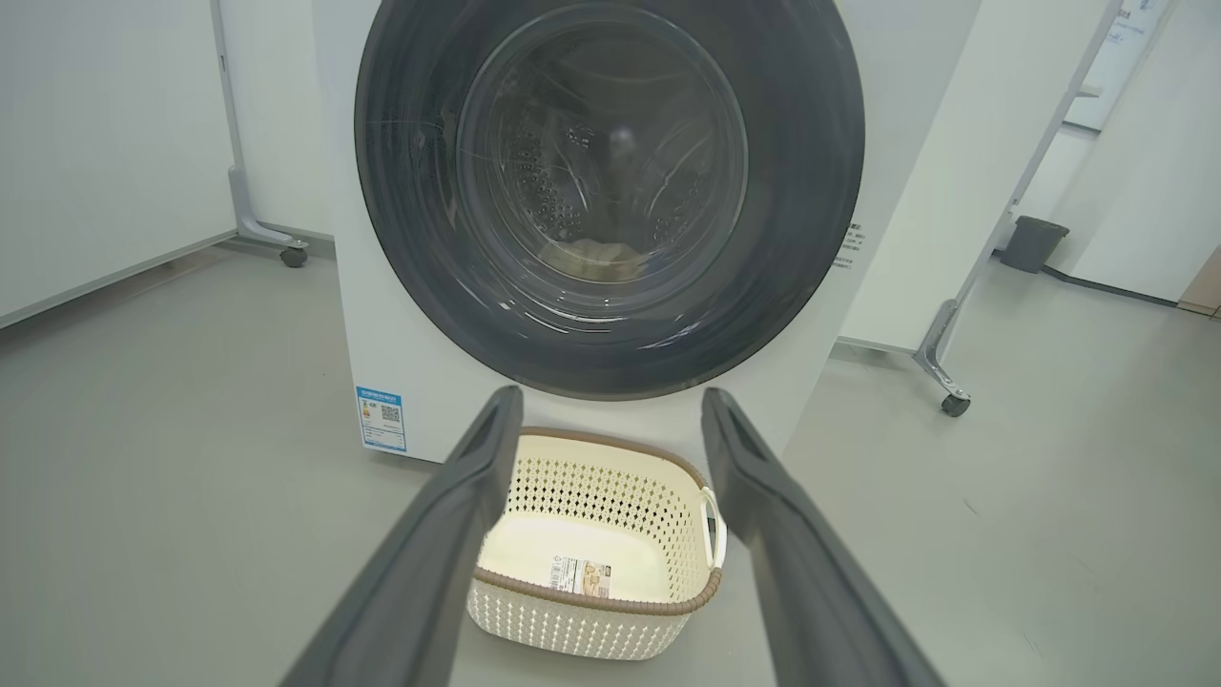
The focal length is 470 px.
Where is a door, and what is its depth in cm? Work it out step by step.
Pixel: (801, 191)
Opposite edges: (365, 200), (856, 200)
Apparent size = 856 − 365 = 491 px
Actual size ≈ 46.4 cm
Distance from the camera = focal length × actual size ÷ apparent size = 470 × 46.4 ÷ 491 = 44.4 cm
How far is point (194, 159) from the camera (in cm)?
105.7
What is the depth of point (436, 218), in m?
0.487
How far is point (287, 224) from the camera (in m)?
1.278
